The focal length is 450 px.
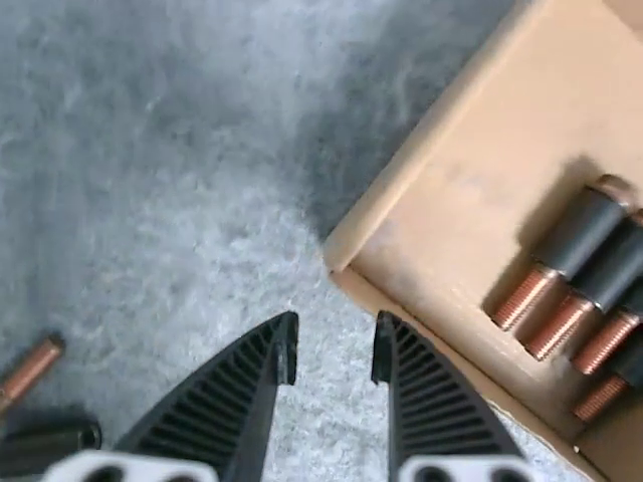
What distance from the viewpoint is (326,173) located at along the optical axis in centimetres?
18.5

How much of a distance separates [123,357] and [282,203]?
0.093m

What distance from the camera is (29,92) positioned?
177mm

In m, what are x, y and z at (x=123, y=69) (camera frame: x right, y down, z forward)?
(-0.082, -0.067, 0.178)

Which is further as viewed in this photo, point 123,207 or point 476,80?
point 123,207

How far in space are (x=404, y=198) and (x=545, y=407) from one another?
111 mm

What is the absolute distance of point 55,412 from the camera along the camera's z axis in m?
0.191

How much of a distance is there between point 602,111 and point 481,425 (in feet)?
0.508

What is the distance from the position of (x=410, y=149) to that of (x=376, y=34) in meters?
0.059

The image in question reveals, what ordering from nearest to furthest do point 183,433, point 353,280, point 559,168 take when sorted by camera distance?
point 183,433 < point 353,280 < point 559,168

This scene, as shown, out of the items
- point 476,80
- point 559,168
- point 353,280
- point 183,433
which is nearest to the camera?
point 183,433

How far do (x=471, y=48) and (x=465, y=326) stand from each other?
11.4 centimetres

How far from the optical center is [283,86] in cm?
18.1

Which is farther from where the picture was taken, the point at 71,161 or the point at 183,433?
the point at 71,161

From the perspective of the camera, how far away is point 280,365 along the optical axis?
113mm

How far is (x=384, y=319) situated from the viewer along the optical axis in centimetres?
12.5

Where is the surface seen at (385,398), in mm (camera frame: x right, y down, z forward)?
(22, 68, 197)

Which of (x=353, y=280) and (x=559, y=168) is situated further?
(x=559, y=168)

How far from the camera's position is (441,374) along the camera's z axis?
0.333 feet

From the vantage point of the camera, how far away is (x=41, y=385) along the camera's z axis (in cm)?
18.9

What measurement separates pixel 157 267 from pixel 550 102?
173 mm

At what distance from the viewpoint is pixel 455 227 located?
18.7cm

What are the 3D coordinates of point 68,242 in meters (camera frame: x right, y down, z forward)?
(-0.107, 0.000, 0.183)
